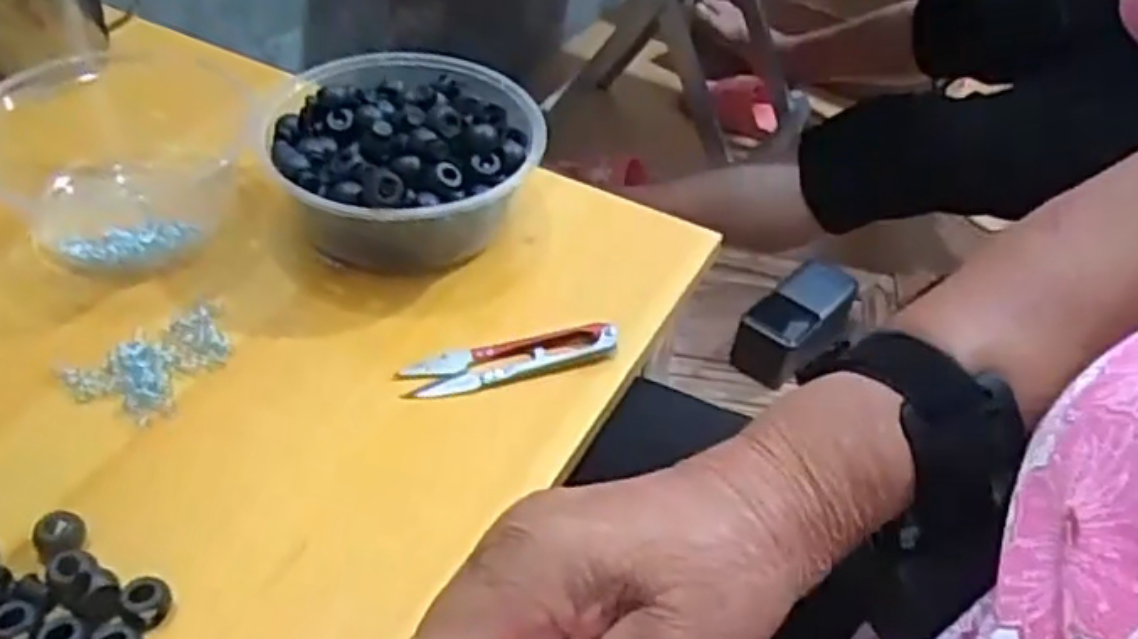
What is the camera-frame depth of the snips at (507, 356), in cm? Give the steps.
Edge pixels: (400, 378), (618, 334)
True size across the view ~ 10.3 cm
Size in the image = sqrt((618 - 400)**2 + (378 - 334)**2) = 222 px
Focal length ~ 970 px
Depth = focal length * true size / size in the image = 970 * 10.3 / 222 = 45.0 cm
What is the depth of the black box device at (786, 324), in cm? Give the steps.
Edge pixels: (738, 371), (852, 275)
True size across the view ~ 13.2 cm
Size in the image = sqrt((852 - 738)**2 + (371 - 275)**2) = 149 px
Depth = focal length * true size / size in the image = 970 * 13.2 / 149 = 85.9 cm
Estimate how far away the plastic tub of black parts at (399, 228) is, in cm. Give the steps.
Edge pixels: (254, 140), (546, 140)
True size across the view ~ 15.2 cm
Size in the image = 546 - 254 = 292 px
Depth = focal length * true size / size in the image = 970 * 15.2 / 292 = 50.5 cm
